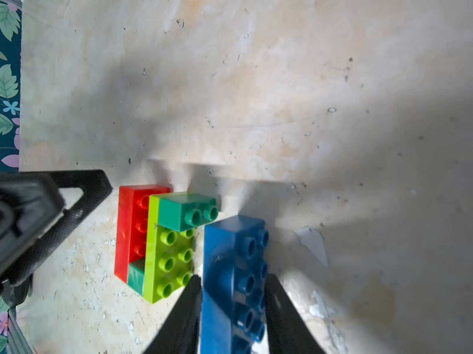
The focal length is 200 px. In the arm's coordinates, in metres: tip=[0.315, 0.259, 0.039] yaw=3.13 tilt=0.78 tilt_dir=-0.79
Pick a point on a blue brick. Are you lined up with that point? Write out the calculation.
Blue brick: at (231, 251)
Spot straight below the gripper: (227, 285)
Offset right in the picture: about 0.008 m
Offset up in the picture: about 0.019 m
Picture right, in the arm's axes = (cos(yaw), sin(yaw)) = (cos(3.13), sin(3.13)) = (-1.000, 0.012)
Picture up, in the arm's axes = (-sin(yaw), cos(yaw)) = (-0.012, -1.000)
Move = offset right * picture right + offset up * picture up = 0.008 * (-1.000, 0.012) + 0.019 * (-0.012, -1.000) = (-0.008, -0.019) m
Target = tip + move = (0.315, 0.259) + (-0.008, -0.019) = (0.307, 0.240) m
Length of the move = sqrt((-0.008)^2 + (-0.019)^2) = 0.021 m
Lined up (within 0.02 m)? 0.021 >= 0.02, so no
